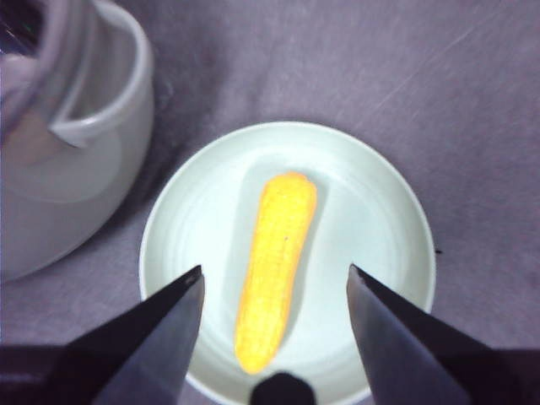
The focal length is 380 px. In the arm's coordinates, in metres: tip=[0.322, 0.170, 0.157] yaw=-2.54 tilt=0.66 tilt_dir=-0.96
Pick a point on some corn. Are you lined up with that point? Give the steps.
Corn: pixel (275, 266)
Spot straight below the gripper: (275, 293)
Offset right in the image ≈ 0.000 m
Offset up in the image ≈ 0.016 m
Image right, in the arm's axes = (cos(yaw), sin(yaw)) = (cos(-2.54), sin(-2.54)) = (-0.824, -0.566)
Image up, in the arm's axes = (-sin(yaw), cos(yaw)) = (0.566, -0.824)
Move = offset right × image right + offset up × image up = 0.000 × (-0.824, -0.566) + 0.016 × (0.566, -0.824) = (0.009, -0.013) m
Goal = tip + move = (0.322, 0.170) + (0.009, -0.013) = (0.331, 0.157) m
Distance to move = √(0.009² + (-0.013)²) = 0.016 m
Lined up (within 0.02 m)? 0.016 < 0.02, so yes
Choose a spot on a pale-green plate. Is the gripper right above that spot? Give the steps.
Pale-green plate: pixel (380, 212)
Spot straight below the gripper: (275, 293)
Offset right in the image ≈ 0.077 m
Offset up in the image ≈ 0.059 m
Image right, in the arm's axes = (cos(yaw), sin(yaw)) = (cos(-2.54), sin(-2.54)) = (-0.824, -0.566)
Image up, in the arm's axes = (-sin(yaw), cos(yaw)) = (0.566, -0.824)
Move = offset right × image right + offset up × image up = 0.077 × (-0.824, -0.566) + 0.059 × (0.566, -0.824) = (-0.030, -0.092) m
Goal = tip + move = (0.322, 0.170) + (-0.030, -0.092) = (0.292, 0.078) m
Distance to move = √((-0.030)² + (-0.092)²) = 0.097 m
Lined up (within 0.02 m)? 0.097 ≥ 0.02, so no
